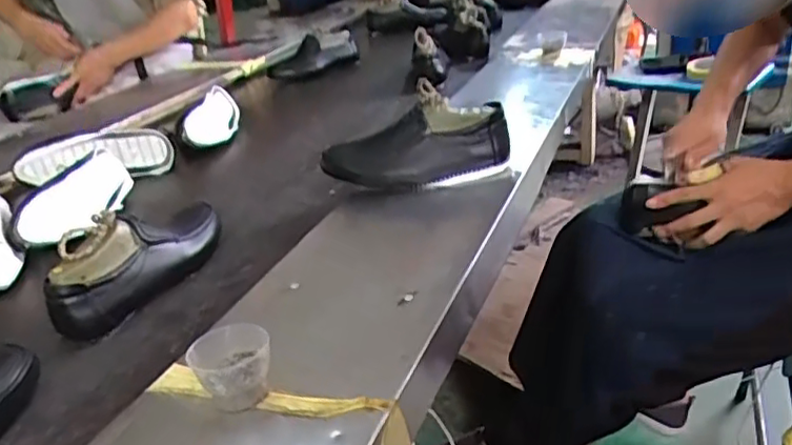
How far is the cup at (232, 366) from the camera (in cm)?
55.0
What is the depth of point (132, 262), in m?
0.755
